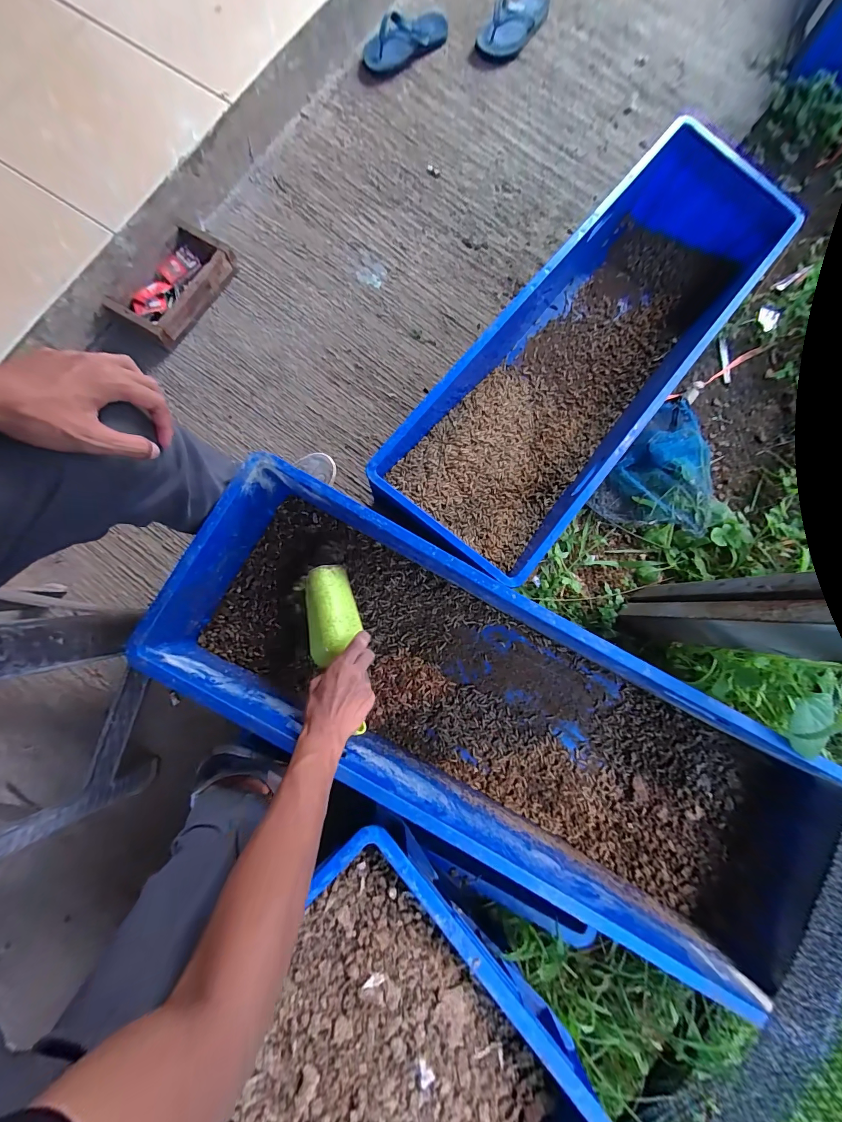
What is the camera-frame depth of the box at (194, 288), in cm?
85.7
